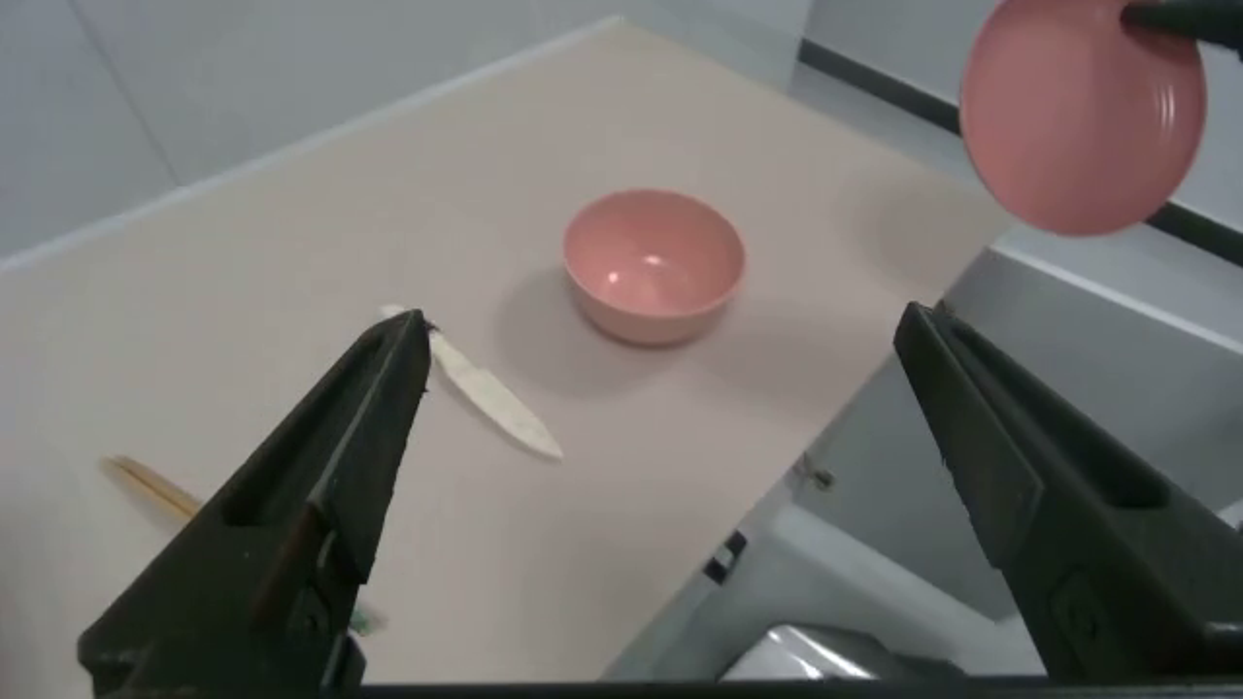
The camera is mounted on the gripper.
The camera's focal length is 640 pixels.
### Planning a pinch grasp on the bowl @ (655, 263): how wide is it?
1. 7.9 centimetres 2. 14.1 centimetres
2. 14.1 centimetres

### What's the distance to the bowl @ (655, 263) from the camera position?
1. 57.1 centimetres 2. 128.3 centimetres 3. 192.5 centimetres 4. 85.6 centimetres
1. 57.1 centimetres

